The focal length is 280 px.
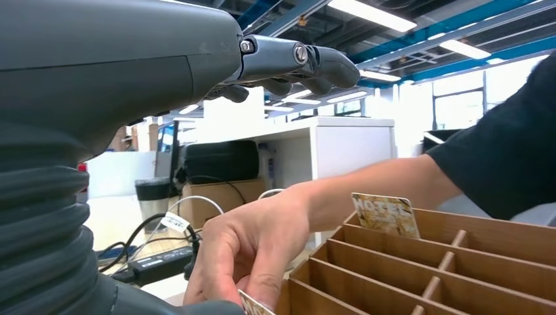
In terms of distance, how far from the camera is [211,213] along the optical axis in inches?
30.62

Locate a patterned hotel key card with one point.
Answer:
(385,214)
